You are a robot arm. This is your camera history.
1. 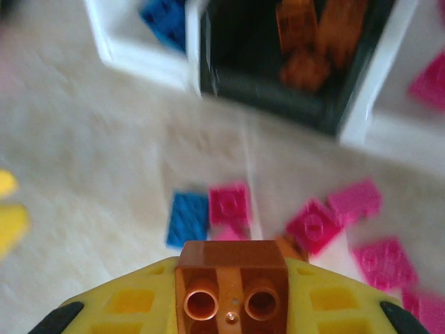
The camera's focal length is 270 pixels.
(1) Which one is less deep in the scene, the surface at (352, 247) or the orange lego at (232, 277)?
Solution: orange lego at (232, 277)
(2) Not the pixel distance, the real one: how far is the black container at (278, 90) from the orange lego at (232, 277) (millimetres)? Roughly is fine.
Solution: 166
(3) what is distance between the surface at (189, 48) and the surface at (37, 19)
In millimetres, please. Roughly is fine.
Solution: 287
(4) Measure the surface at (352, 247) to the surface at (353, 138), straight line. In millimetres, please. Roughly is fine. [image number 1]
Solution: 85
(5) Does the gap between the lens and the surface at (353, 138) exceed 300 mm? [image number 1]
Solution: No
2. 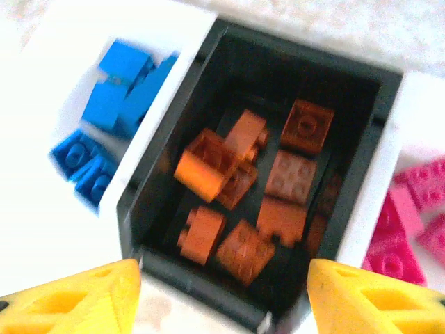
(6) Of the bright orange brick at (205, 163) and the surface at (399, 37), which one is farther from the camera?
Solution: surface at (399, 37)
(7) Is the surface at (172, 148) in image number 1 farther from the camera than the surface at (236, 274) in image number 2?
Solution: Yes
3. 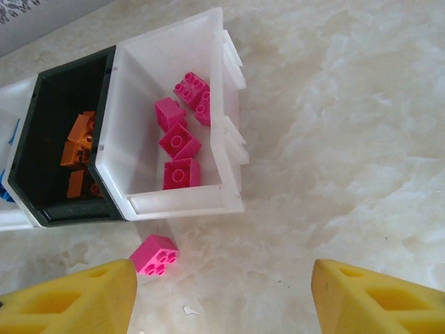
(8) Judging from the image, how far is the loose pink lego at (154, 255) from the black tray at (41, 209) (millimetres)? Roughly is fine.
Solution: 152
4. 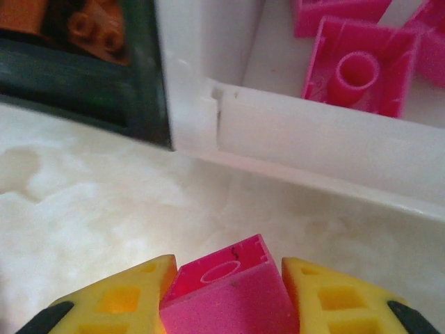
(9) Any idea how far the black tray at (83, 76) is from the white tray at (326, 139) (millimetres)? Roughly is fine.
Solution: 78
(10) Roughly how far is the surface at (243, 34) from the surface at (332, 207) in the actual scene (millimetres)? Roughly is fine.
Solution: 76
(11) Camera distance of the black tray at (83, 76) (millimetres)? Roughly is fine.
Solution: 89
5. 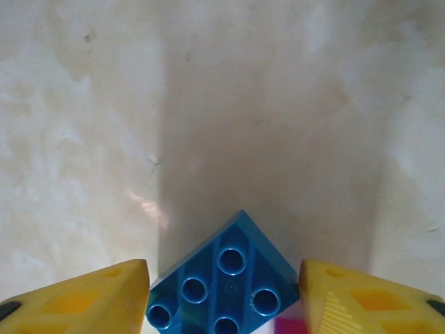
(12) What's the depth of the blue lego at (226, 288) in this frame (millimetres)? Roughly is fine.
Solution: 87
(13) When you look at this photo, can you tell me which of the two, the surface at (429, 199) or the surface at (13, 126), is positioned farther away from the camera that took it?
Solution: surface at (13, 126)
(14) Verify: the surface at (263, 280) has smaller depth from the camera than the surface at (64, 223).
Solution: Yes
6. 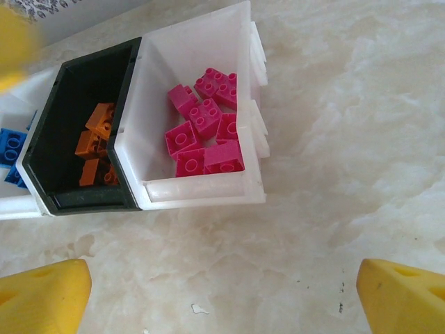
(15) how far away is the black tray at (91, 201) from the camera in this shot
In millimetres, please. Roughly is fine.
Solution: 280
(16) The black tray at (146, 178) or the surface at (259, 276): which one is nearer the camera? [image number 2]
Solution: black tray at (146, 178)
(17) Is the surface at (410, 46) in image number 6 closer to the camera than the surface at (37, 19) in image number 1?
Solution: Yes
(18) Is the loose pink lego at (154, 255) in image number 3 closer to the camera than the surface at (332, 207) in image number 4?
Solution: No
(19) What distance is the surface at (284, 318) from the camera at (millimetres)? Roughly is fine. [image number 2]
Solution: 150
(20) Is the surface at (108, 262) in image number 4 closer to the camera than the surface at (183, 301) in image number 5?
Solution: No
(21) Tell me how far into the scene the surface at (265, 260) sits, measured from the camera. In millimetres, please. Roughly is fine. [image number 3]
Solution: 237
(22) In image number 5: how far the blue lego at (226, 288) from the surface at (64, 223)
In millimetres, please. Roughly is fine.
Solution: 81
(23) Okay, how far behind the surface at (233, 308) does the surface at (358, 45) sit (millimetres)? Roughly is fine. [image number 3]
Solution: 37
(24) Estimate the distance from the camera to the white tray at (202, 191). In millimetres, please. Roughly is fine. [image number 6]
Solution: 232
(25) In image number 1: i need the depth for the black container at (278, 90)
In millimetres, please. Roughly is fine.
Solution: 205
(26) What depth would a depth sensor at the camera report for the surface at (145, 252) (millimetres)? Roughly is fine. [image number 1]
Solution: 256
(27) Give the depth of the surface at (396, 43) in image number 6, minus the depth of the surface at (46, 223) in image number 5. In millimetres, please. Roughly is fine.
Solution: 144
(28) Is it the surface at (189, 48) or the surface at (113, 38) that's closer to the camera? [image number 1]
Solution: surface at (189, 48)
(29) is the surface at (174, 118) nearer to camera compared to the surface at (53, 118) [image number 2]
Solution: Yes
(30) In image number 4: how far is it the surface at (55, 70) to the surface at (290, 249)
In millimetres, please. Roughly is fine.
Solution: 109
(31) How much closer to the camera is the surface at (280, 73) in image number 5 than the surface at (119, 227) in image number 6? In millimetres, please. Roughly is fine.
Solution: 200
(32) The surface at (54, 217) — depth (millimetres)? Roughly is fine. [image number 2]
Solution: 245
